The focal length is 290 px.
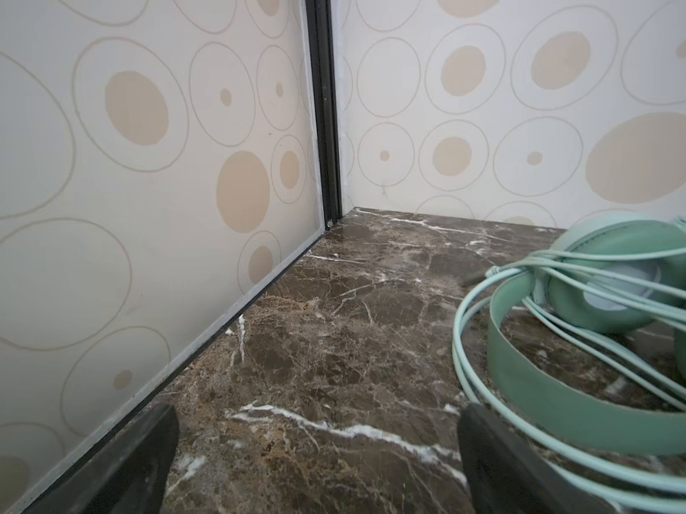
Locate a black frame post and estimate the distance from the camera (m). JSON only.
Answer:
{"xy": [326, 116], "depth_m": 0.509}

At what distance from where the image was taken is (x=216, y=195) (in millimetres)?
348

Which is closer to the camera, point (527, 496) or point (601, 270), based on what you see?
point (527, 496)

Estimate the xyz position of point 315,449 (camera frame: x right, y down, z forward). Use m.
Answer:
(-0.021, 0.128, 0.204)

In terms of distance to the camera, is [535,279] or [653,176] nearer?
[535,279]

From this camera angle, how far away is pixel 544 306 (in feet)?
1.000

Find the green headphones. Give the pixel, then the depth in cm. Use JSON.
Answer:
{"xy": [604, 285], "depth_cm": 23.5}

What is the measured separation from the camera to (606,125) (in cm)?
40.2

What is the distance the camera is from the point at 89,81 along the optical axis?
21.5 centimetres

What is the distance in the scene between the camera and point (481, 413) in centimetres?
8.6

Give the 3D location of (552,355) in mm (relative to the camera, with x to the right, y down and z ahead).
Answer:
(179, 79, 267)

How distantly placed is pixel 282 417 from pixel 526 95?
48.1cm

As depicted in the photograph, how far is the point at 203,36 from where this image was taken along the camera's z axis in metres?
0.301

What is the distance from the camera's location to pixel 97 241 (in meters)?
0.237

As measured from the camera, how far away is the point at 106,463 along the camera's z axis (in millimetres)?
61

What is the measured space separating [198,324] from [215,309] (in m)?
0.029

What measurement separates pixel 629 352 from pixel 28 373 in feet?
1.597

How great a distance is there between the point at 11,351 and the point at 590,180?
658mm

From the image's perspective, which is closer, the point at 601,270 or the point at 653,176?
the point at 601,270
